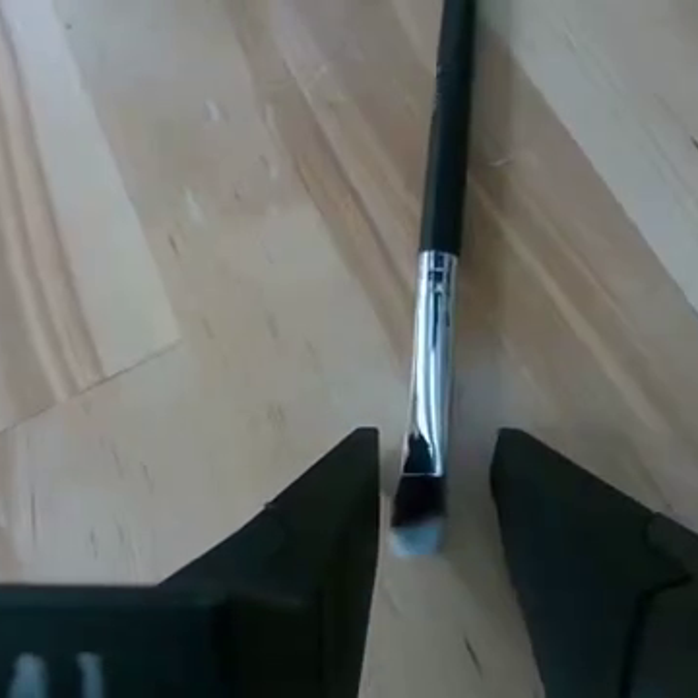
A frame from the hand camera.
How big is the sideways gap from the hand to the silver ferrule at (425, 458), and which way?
Something like 5 millimetres left.
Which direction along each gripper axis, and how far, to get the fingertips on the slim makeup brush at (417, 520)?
6 millimetres left, 6 millimetres down and 8 millimetres back from the fingertips.
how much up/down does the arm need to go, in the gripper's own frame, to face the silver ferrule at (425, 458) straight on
Should be 3 millimetres up.
